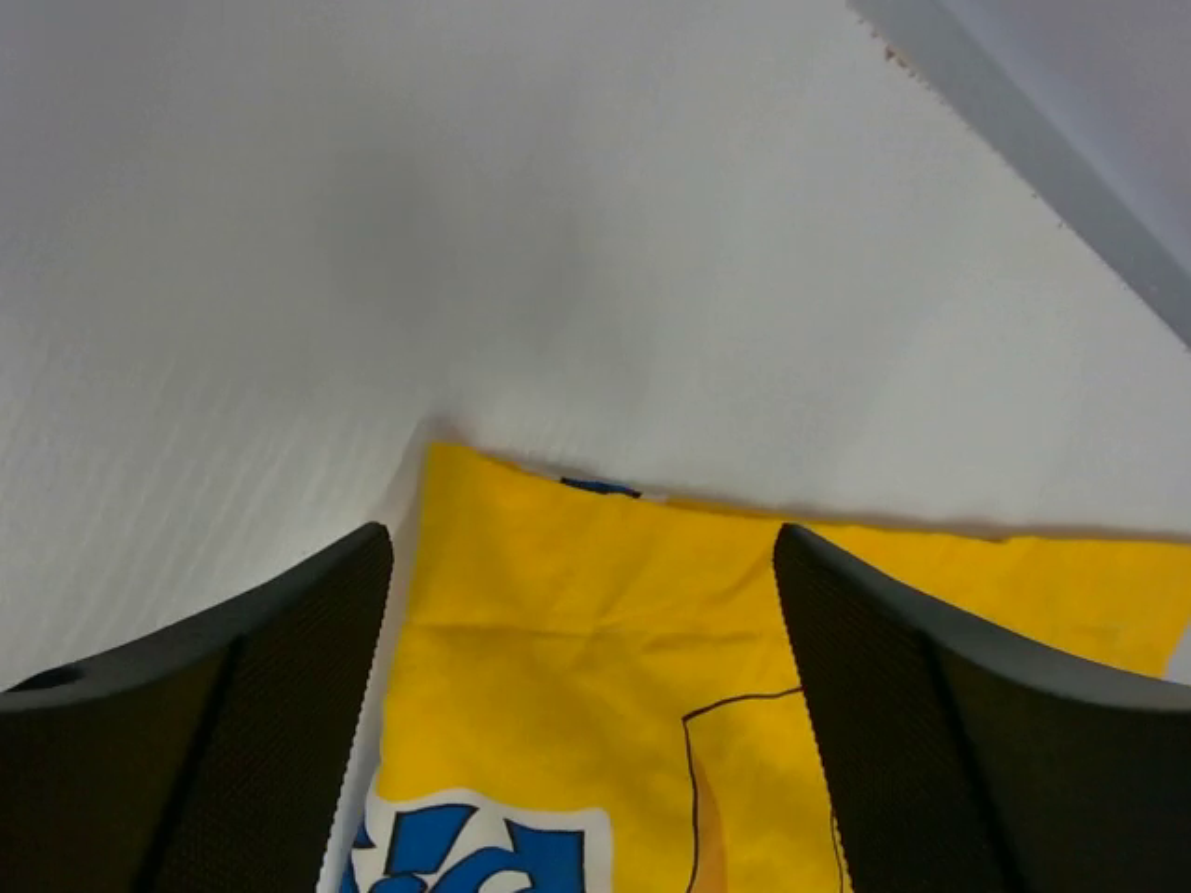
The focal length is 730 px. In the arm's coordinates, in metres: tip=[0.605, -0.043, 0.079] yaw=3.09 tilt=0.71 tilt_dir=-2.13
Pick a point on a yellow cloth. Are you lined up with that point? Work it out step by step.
Yellow cloth: at (592, 661)
Where the gripper would land if lowered vertically: (508, 472)
Error right in the picture ≈ 0.025 m
Error up in the picture ≈ -0.064 m
Picture right, in the arm's axes = (cos(yaw), sin(yaw)) = (cos(3.09), sin(3.09)) = (-0.999, 0.052)
Picture up, in the arm's axes = (-sin(yaw), cos(yaw)) = (-0.052, -0.999)
Move = error right × picture right + error up × picture up = 0.025 × (-0.999, 0.052) + (-0.064) × (-0.052, -0.999) = (-0.022, 0.065) m
Target = tip + move = (0.605, -0.043) + (-0.022, 0.065) = (0.583, 0.022) m
Length of the move = √((-0.022)² + 0.065²) = 0.069 m
Lined up (within 0.02 m)? 0.069 ≥ 0.02, so no
